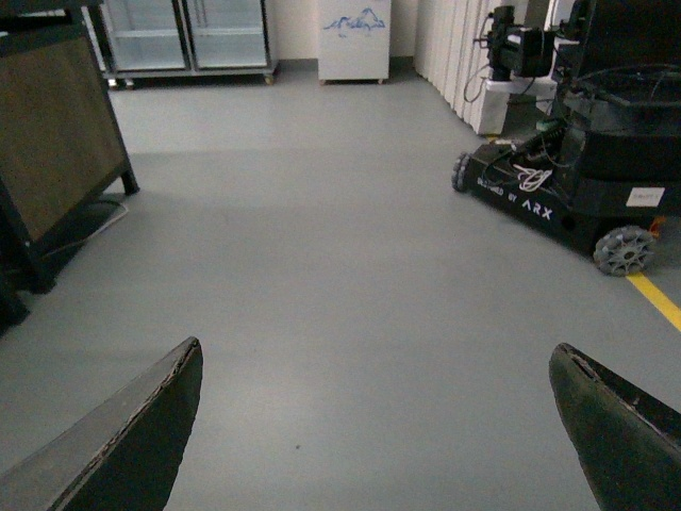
camera depth of pixel (x=46, y=464) (centimetres) ... 6.2
distance between pixel (x=169, y=470) and pixel (x=46, y=464) (centimetres) ... 2.7
depth reading for pixel (x=173, y=414) (centimetres) ... 8.4
pixel (x=601, y=269) distance from lens (centimetres) ... 116.8
larger camera distance pixel (x=649, y=229) or pixel (x=584, y=402) ... pixel (x=649, y=229)
